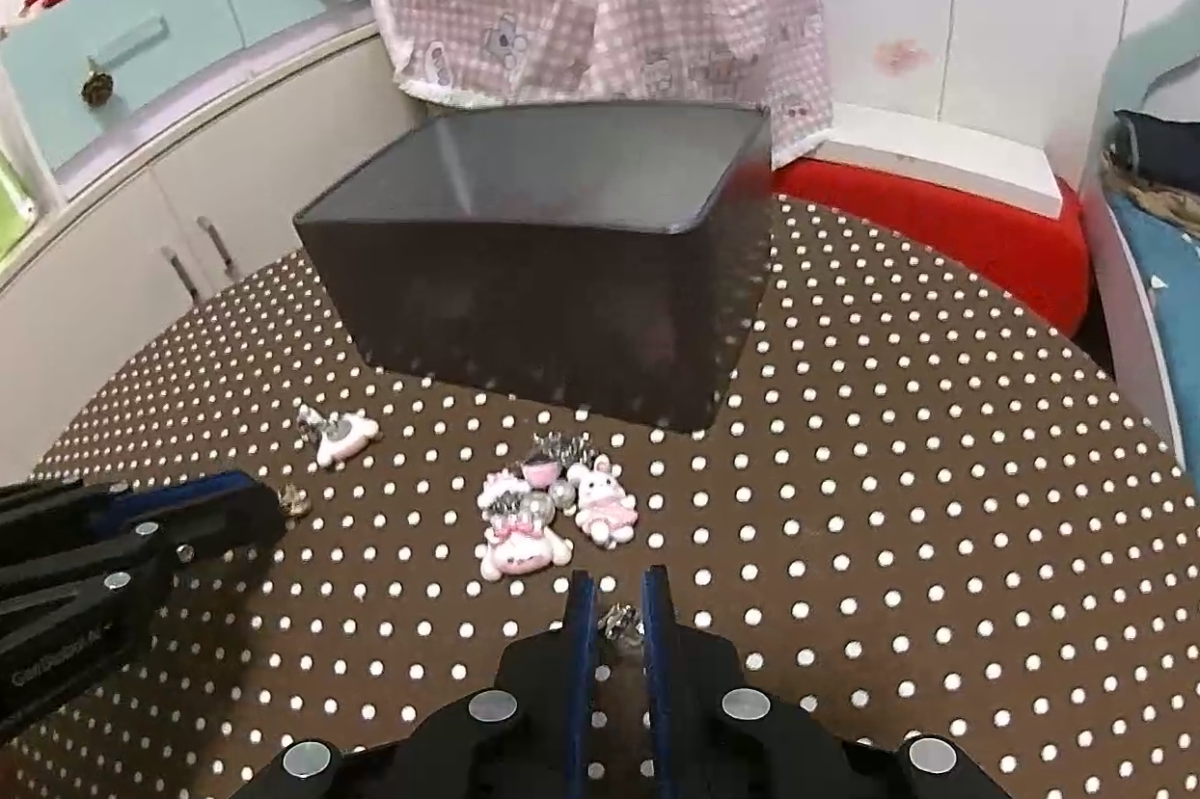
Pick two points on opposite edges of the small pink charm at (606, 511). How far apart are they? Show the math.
True size ≈ 2.2 cm
Endpoints: (590, 468), (618, 543)
Size in the image = √((618 − 590)² + (543 − 468)²) = 80 px
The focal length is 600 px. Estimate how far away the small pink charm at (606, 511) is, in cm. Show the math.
Depth = focal length × true size / size in the image = 600 × 2.2 / 80 = 16.5 cm
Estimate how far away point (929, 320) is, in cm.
19.5
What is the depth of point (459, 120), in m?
0.217
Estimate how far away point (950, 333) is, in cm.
19.1
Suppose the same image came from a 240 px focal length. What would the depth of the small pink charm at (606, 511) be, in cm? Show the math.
Depth = focal length × true size / size in the image = 240 × 2.2 / 80 = 6.6 cm
